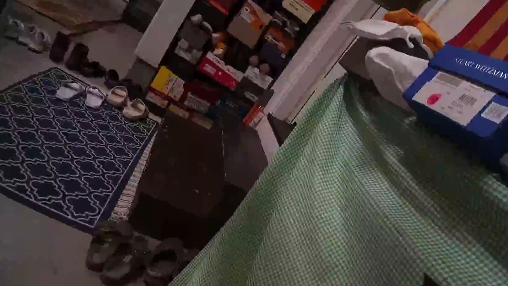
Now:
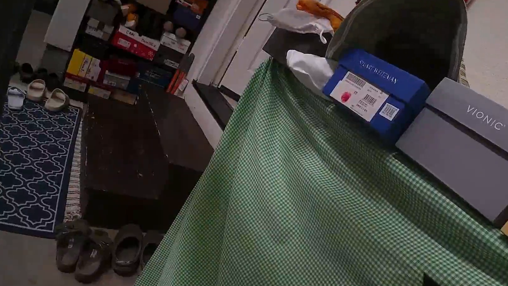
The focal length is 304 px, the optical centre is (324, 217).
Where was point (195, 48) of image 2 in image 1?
[276, 84]
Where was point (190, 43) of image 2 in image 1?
[272, 79]
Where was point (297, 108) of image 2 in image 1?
[367, 122]
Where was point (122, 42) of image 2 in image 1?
[208, 68]
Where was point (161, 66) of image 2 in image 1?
[241, 98]
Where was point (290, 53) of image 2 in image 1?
[373, 50]
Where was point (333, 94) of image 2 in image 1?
[417, 97]
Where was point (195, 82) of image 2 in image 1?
[270, 115]
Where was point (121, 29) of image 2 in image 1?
[209, 55]
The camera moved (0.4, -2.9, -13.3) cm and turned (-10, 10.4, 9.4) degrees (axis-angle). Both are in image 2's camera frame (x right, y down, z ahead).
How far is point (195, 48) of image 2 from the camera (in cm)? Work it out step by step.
Match in image 1: (276, 84)
Lens distortion: too large to triangulate
Estimated depth ≈ 190.1 cm
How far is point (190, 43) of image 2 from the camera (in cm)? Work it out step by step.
Match in image 1: (272, 79)
Lens distortion: too large to triangulate
Estimated depth ≈ 193.4 cm
